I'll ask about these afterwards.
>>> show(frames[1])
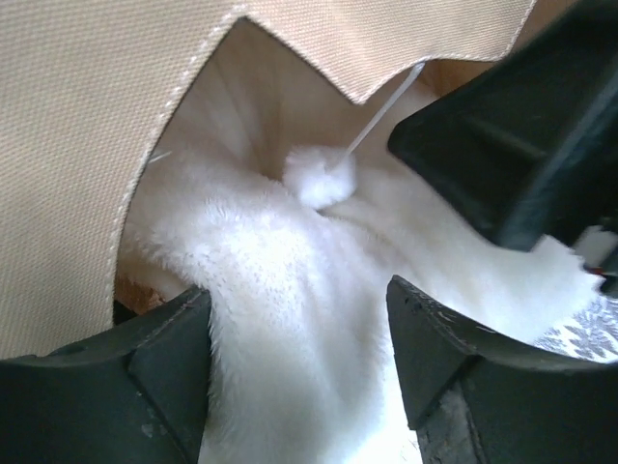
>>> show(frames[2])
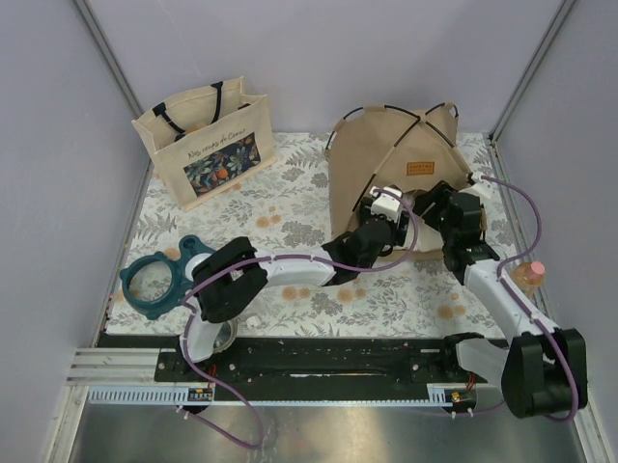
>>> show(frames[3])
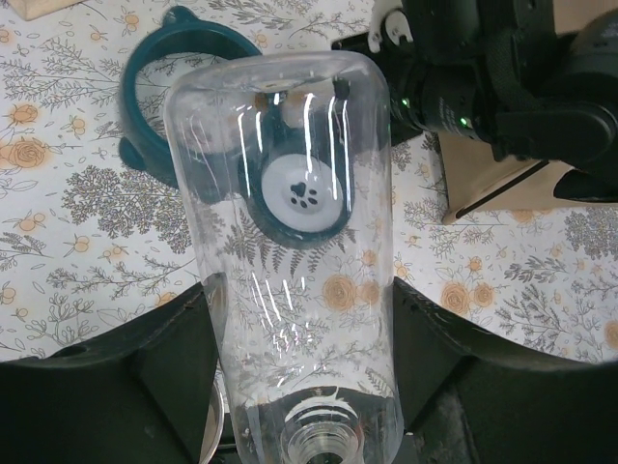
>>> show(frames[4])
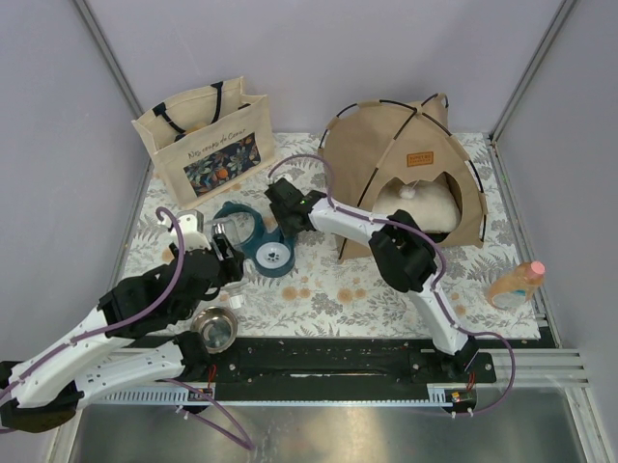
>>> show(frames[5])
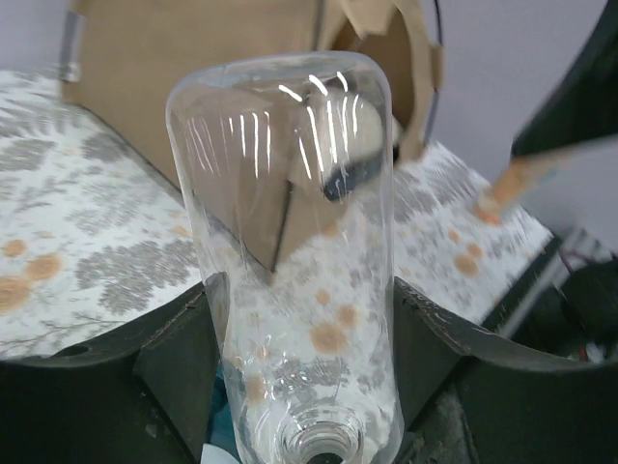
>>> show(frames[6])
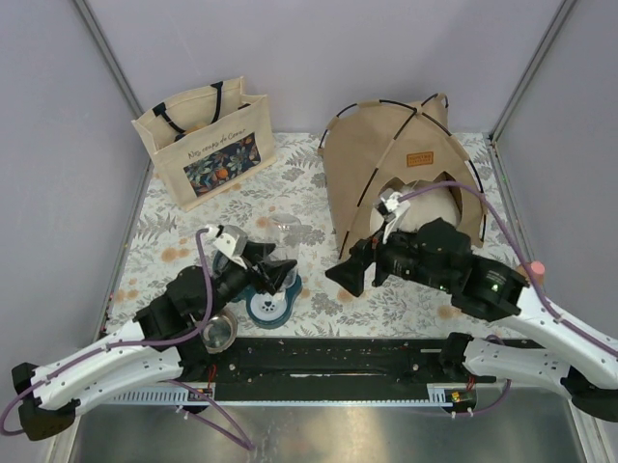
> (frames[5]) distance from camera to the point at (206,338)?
116 mm.
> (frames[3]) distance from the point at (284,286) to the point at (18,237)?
321 mm.
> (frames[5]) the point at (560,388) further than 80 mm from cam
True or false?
False.
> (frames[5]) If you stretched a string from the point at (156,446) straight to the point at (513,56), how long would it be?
790 mm.
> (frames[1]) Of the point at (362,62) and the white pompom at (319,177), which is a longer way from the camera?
The white pompom at (319,177).
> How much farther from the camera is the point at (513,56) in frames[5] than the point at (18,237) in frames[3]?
334 mm.
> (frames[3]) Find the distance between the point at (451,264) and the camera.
454 mm.
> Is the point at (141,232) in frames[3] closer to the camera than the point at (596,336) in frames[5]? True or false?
True.
